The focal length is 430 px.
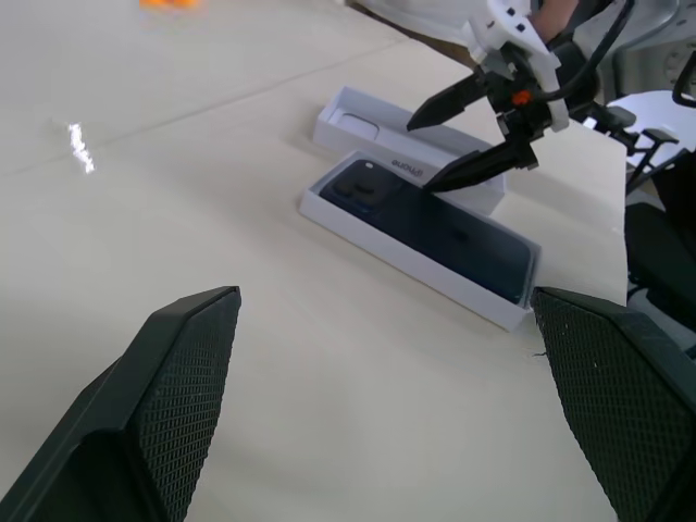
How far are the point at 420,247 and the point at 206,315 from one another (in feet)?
0.691

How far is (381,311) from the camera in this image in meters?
0.254

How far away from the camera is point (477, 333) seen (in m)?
0.267

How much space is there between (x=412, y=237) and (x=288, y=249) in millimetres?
81

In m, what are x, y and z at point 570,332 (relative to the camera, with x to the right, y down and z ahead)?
(0.045, 0.014, 0.086)

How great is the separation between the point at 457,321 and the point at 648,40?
8.97 inches

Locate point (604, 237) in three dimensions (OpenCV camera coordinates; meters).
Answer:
(0.250, -0.027, 0.411)

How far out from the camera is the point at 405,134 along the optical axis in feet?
1.325

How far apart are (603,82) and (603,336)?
295 mm

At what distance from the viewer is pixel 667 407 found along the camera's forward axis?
0.060 meters

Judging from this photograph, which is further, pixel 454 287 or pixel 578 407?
pixel 454 287

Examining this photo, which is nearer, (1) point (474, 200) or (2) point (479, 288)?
(2) point (479, 288)

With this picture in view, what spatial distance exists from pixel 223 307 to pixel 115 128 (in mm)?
263

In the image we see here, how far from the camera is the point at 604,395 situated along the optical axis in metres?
0.074

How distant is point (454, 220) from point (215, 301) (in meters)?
0.249

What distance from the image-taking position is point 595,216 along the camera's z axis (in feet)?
1.430

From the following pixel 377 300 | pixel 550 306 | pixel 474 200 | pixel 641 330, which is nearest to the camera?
pixel 641 330

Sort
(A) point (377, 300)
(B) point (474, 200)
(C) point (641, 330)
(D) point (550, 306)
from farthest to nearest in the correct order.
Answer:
(B) point (474, 200), (A) point (377, 300), (D) point (550, 306), (C) point (641, 330)

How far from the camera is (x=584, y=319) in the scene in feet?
0.266

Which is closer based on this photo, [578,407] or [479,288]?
[578,407]

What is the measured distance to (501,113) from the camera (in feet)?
0.991

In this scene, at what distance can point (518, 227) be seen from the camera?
1.222 ft

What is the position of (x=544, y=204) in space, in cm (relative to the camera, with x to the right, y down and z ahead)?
(19.2, -5.9, 41.4)
